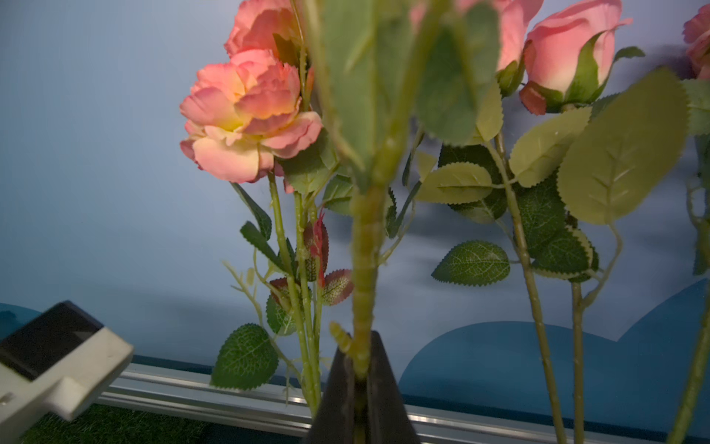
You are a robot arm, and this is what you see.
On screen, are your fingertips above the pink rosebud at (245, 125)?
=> no
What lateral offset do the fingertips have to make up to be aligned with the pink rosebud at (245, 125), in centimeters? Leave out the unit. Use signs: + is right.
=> -5.2
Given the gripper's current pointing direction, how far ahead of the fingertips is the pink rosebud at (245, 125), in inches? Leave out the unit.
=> 2.3
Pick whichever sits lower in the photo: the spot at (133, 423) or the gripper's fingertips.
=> the spot at (133, 423)
